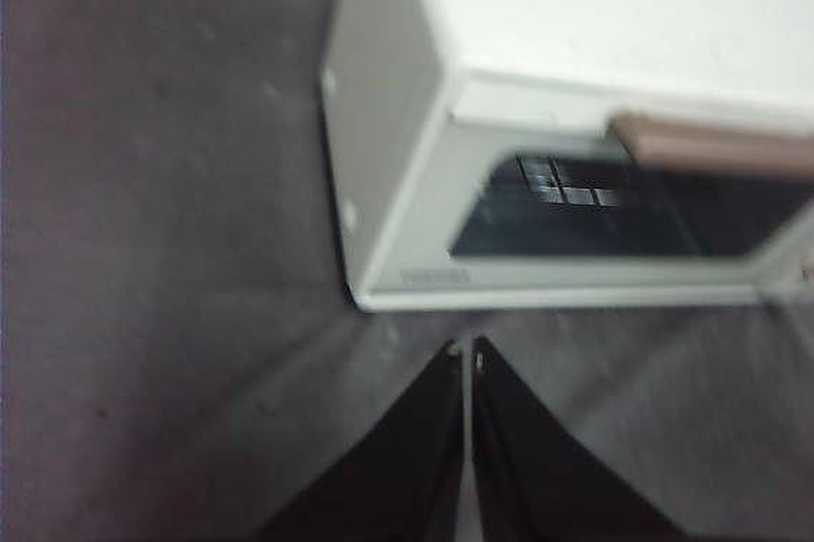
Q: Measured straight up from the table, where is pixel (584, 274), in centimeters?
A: It's 5.0 cm up.
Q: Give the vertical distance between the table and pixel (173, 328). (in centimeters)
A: It's 0.0 cm up.
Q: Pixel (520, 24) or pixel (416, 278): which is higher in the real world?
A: It's pixel (520, 24).
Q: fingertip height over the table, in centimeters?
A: The drop is 22.7 cm.
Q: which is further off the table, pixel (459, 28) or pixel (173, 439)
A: It's pixel (459, 28).
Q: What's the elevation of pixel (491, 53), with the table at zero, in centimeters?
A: It's 20.2 cm up.
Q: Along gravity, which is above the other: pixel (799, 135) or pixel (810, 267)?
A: It's pixel (799, 135).
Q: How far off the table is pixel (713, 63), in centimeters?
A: It's 20.3 cm up.
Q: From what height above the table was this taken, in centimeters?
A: The camera is at 33.4 cm.
